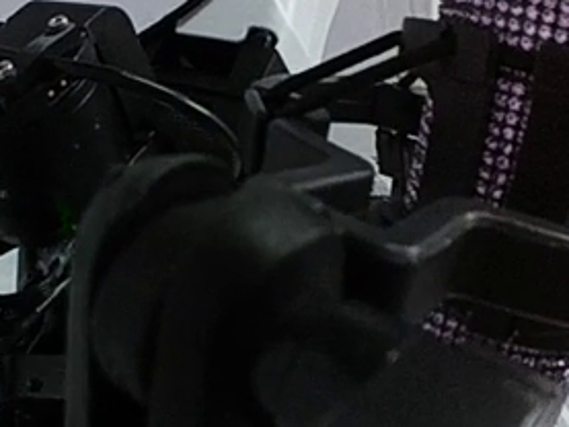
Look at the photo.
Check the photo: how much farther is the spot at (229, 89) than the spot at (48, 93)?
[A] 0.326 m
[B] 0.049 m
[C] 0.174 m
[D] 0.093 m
[D] 0.093 m
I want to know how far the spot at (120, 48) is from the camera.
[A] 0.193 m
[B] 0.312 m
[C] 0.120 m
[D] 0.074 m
[A] 0.193 m
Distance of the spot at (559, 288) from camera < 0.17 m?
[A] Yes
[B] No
[A] Yes
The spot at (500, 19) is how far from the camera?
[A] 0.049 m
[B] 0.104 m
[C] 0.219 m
[B] 0.104 m
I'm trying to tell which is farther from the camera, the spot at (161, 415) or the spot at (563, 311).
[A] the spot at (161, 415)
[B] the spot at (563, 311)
[B] the spot at (563, 311)
